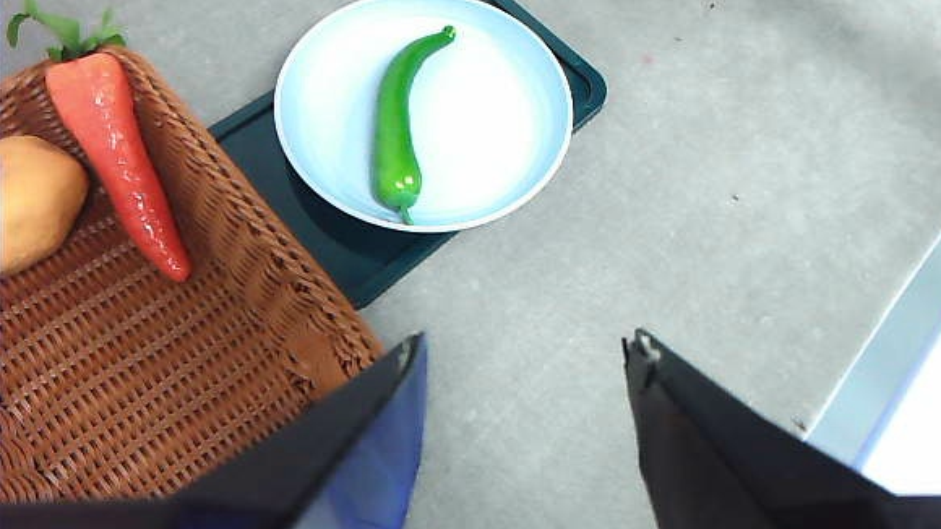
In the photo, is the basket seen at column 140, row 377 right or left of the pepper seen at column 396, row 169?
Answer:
left
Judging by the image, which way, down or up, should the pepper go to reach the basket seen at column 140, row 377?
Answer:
down
